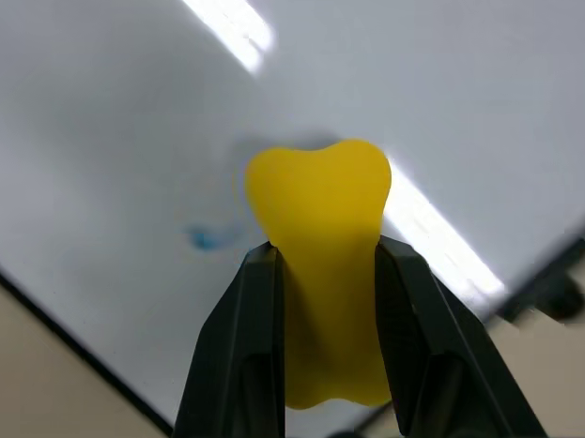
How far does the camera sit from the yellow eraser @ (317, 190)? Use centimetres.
Maybe 8.8 cm.
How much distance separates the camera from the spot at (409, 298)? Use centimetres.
The spot at (409, 298) sits about 6.9 cm away.
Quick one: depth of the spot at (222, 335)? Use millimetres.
Somewhere near 66 mm.
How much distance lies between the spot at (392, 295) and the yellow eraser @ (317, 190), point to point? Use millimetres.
Best guess: 29 mm.
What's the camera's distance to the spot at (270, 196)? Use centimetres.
8.8 cm, roughly.
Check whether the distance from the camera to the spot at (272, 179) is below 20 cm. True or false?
true
